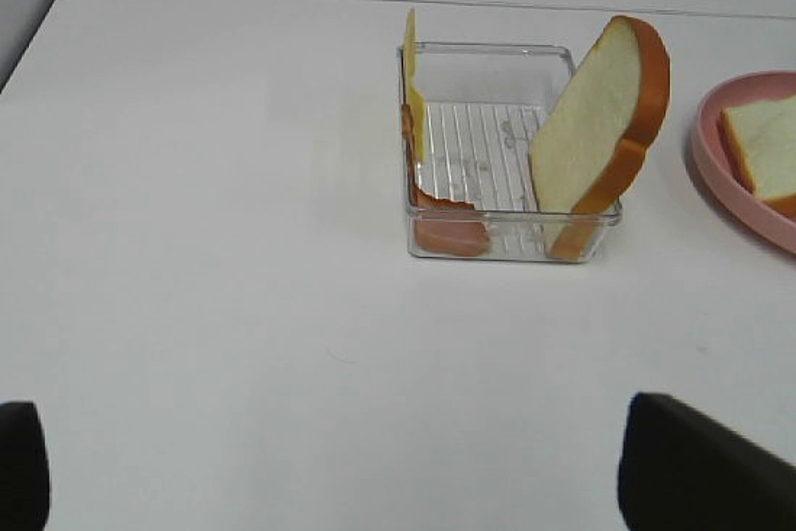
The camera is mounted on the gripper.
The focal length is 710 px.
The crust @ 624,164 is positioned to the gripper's right.
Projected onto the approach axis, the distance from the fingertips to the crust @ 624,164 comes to 11.8 inches.
